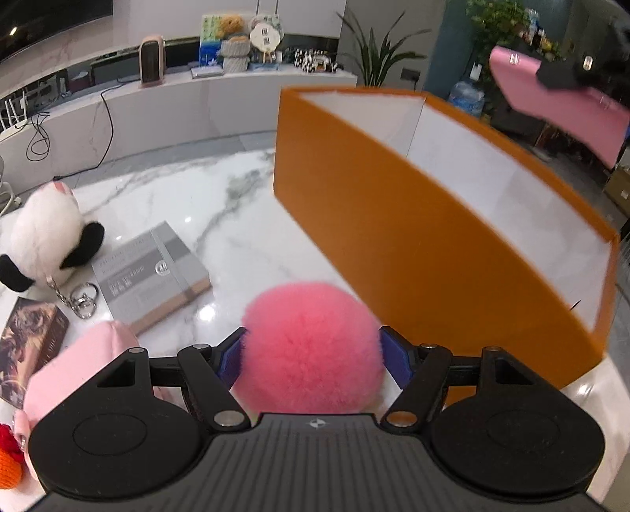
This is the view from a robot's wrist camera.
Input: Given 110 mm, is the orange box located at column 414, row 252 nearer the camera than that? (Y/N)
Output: N
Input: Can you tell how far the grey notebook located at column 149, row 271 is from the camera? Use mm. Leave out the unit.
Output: 198
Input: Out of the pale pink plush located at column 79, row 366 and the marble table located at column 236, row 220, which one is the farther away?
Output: marble table
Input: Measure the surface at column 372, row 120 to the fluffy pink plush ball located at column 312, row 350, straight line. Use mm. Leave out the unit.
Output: 283
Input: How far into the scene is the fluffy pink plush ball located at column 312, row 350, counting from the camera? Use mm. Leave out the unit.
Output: 112
